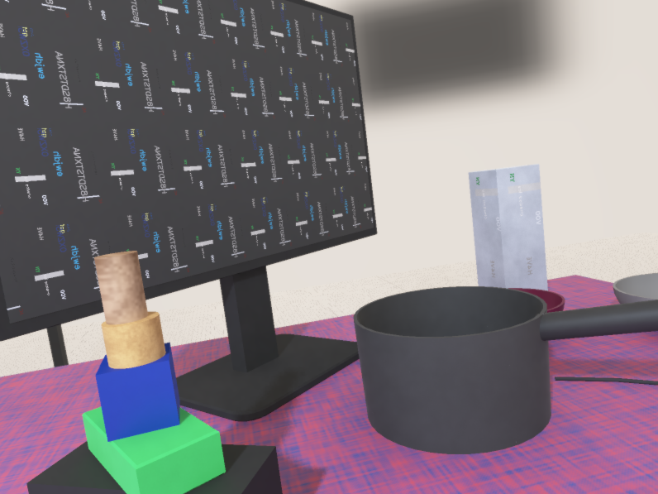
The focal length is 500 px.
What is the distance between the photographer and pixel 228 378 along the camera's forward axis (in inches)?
23.18

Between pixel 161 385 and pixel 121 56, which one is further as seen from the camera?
pixel 121 56

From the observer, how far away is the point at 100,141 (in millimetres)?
455

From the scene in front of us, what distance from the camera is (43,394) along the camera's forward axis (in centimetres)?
64.2

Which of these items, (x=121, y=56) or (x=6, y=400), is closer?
(x=121, y=56)

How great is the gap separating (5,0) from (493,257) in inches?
24.93

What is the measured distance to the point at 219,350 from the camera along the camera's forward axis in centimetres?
73.5

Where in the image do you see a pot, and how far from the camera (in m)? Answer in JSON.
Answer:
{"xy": [471, 371], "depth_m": 0.380}

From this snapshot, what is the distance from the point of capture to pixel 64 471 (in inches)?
12.06

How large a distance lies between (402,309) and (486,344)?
0.165 metres

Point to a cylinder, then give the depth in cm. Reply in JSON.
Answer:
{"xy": [134, 342], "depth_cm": 28.0}

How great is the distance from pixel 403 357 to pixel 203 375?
12.14 inches

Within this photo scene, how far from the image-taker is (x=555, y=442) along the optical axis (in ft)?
1.287

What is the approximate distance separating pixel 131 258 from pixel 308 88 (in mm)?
465

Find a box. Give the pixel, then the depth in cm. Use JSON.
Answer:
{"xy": [508, 227], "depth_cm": 71.2}

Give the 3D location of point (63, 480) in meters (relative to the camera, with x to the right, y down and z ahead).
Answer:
(-0.156, 0.137, 0.296)

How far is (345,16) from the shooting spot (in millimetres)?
757

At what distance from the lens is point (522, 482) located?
34.8 centimetres

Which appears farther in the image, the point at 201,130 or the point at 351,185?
the point at 351,185

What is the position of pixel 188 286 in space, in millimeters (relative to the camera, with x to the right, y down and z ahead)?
(-147, 41, 526)
